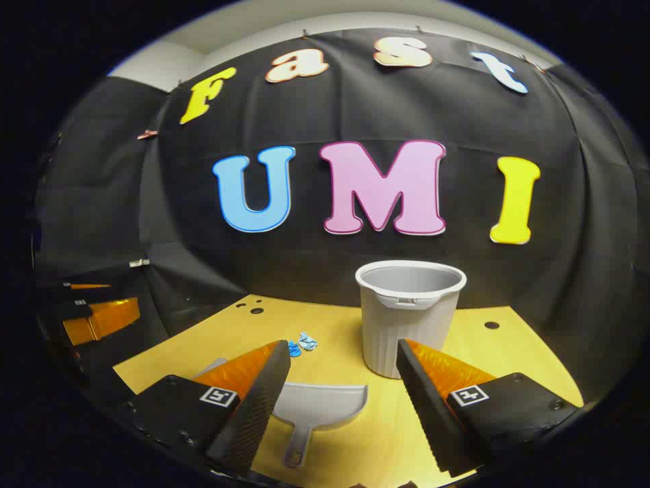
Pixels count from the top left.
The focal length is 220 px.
distance camera to the surface at (408, 228) (metres) ... 0.58
distance camera to the surface at (325, 379) (metres) ... 0.37
distance camera to the surface at (206, 135) (metres) ... 0.70
distance camera to the surface at (332, 179) (metres) ... 0.61
distance camera to the surface at (273, 245) (metres) ... 0.74
distance camera to the surface at (178, 345) (metres) ... 0.48
